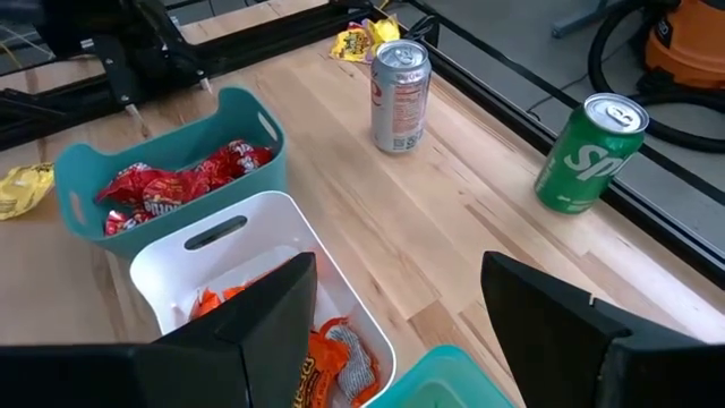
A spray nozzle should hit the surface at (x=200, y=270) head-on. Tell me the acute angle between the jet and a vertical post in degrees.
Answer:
82°
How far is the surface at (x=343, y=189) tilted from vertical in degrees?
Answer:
90°
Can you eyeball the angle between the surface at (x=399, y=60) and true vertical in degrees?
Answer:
89°
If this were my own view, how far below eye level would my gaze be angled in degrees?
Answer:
53°
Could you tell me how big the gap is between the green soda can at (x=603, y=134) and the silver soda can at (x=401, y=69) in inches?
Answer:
5.4 inches
